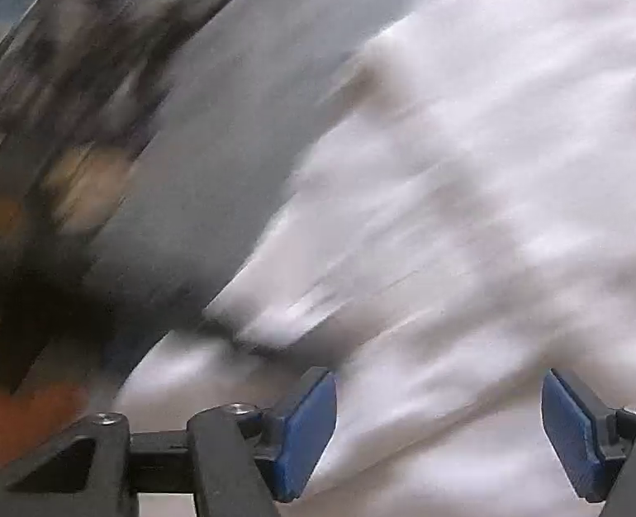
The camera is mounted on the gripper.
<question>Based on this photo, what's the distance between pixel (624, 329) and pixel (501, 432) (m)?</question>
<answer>Close to 0.057 m.</answer>
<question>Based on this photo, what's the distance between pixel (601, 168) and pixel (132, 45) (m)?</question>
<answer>Close to 0.663 m.</answer>
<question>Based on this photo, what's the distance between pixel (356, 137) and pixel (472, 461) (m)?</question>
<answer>Close to 0.219 m.</answer>
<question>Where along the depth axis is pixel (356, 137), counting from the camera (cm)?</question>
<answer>Maybe 36.8 cm.</answer>
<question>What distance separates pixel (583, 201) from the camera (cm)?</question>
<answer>I'd say 22.9 cm.</answer>
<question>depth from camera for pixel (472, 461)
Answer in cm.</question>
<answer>Pixel (472, 461) sits about 20.7 cm away.</answer>
